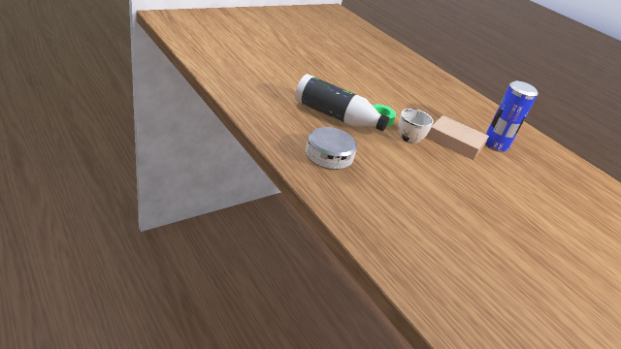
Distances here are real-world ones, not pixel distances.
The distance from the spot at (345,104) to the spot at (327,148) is 14.6 cm.
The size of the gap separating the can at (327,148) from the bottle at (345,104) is 6.0 cm.
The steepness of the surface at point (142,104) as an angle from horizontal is 90 deg.
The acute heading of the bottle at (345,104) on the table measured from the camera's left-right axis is 29 deg.
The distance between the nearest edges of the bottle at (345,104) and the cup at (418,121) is 2.1 cm.
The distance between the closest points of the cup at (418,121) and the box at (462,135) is 0.7 cm.
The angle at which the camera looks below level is 37 deg.
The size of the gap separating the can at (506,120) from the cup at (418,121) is 13.0 cm.
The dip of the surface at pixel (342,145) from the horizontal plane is 0 deg.
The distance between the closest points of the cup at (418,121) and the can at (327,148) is 12.2 cm.
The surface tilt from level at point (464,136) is 1 deg.
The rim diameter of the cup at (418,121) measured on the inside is 5.8 cm.
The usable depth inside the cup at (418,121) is 4.2 cm.
